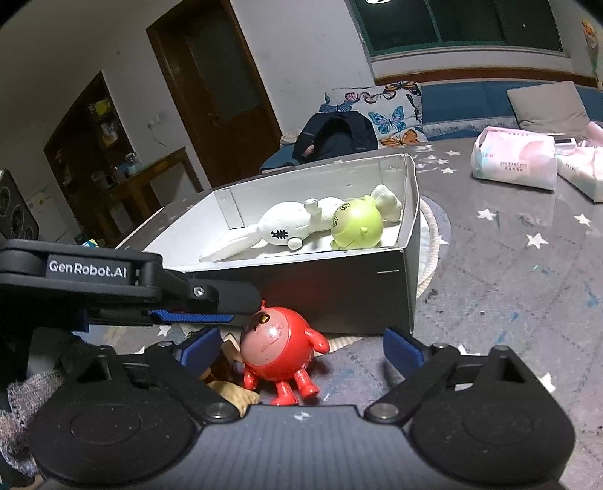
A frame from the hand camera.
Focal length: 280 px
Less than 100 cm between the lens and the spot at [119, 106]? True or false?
false
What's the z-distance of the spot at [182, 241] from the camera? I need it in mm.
340
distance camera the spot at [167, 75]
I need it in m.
1.861
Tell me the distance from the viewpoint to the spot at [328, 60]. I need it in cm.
157.8
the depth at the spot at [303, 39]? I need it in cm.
151.0
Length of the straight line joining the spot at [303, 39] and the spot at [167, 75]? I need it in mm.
1251
